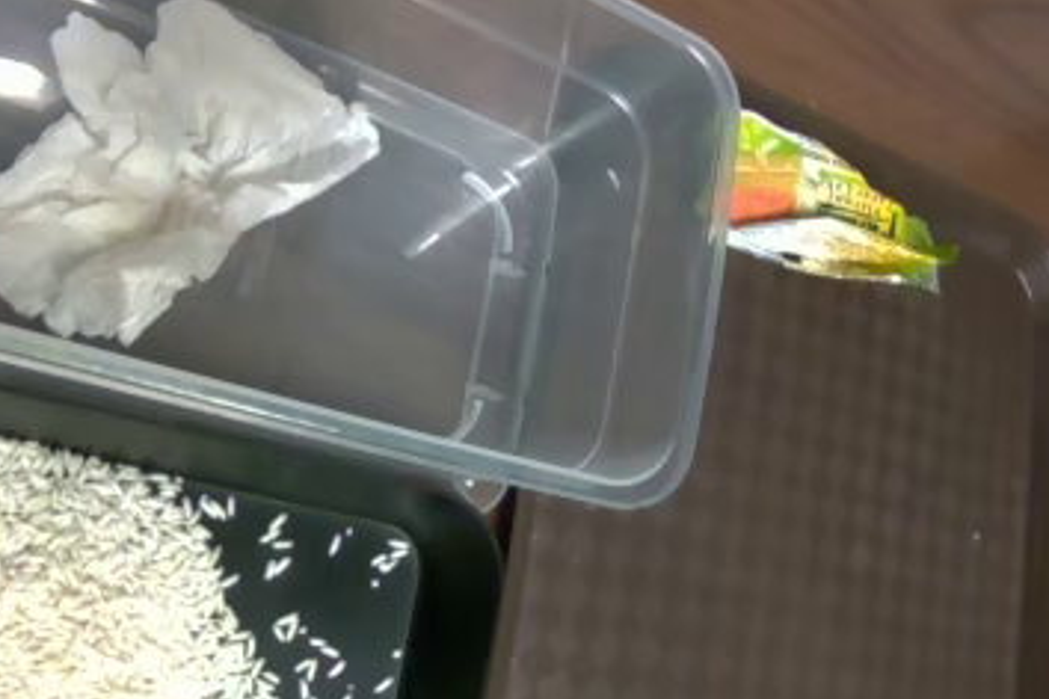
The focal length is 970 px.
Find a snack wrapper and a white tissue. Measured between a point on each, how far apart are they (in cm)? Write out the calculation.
Snack wrapper: pixel (816, 220), depth ≈ 39.9 cm
White tissue: pixel (202, 137), depth ≈ 27.1 cm
Difference in the image plane ≈ 21.6 cm
Depth difference = 39.9 - 27.1 = 12.8 cm
Straight-line distance = √(difference in the image plane² + depth difference²) = √(21.6² + 12.8²) = 25.1 cm
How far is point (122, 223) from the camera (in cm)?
26.4
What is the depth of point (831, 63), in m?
0.440
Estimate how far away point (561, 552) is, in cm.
34.8
